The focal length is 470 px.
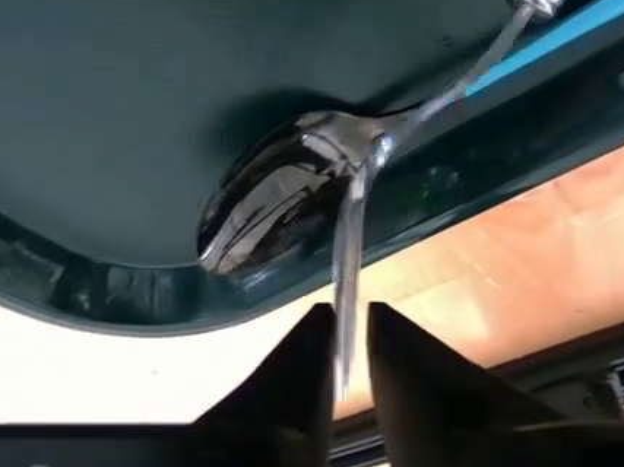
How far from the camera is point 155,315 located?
0.195 meters

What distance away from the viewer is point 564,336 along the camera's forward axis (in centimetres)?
28.1

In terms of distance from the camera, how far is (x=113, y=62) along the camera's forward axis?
128 millimetres

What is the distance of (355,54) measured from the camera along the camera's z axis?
0.448 feet

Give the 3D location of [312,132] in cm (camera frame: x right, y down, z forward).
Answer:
(0.0, -3.2, 15.2)

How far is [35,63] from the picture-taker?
0.414 feet

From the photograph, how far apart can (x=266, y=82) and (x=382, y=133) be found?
1.59 inches

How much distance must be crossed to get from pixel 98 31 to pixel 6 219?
0.082 meters

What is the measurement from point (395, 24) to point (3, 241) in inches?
5.83

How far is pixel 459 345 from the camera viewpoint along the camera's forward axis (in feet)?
0.906

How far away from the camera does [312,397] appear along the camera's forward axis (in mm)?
63

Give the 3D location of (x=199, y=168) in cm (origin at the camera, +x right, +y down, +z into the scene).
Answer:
(-3.7, -2.1, 15.7)

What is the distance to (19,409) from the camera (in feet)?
0.843

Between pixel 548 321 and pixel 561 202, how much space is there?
3.92 inches

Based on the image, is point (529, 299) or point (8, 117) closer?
point (8, 117)

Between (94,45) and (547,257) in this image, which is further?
(547,257)

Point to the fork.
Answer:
(345, 294)
